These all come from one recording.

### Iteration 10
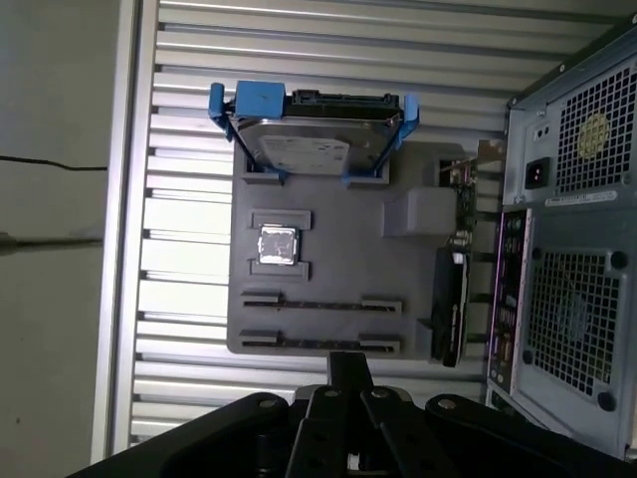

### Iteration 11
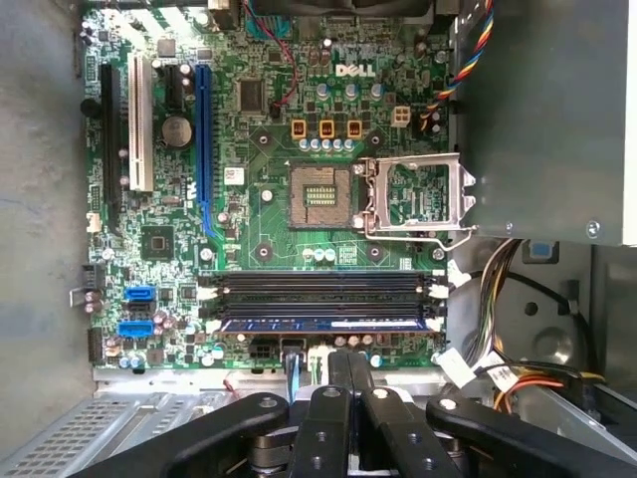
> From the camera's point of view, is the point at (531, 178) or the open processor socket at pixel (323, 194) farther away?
open processor socket at pixel (323, 194)
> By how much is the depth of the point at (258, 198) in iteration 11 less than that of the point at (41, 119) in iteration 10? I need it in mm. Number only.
910
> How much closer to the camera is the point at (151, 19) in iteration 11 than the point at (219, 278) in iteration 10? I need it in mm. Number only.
113
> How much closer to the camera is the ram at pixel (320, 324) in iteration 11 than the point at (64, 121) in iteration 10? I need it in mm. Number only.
925
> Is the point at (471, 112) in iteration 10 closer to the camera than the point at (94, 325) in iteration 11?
no
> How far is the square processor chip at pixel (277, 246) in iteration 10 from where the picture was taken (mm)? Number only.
355
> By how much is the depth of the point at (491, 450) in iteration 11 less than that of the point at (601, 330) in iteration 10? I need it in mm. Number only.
139
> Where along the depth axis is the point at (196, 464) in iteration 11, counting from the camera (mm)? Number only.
88
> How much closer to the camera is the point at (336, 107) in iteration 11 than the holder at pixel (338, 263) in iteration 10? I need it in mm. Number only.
104
